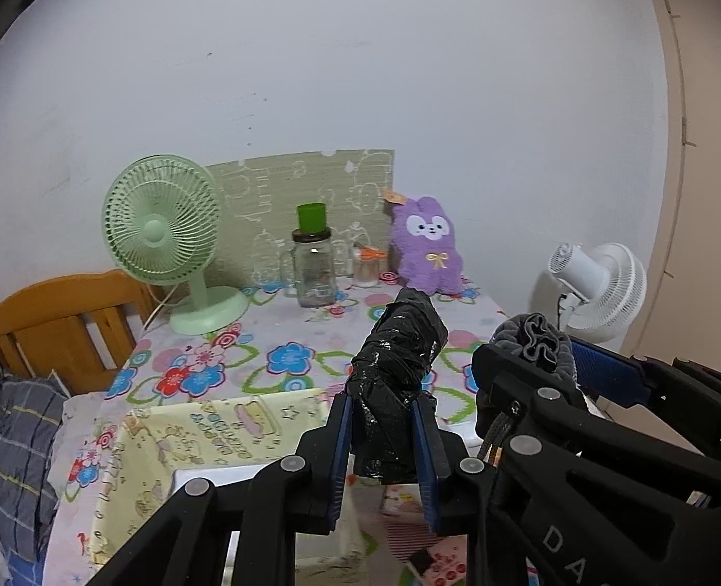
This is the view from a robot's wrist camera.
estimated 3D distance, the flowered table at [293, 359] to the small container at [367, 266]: 10 in
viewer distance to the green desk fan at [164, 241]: 16 in
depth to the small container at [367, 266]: 25 in
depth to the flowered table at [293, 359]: 18 in
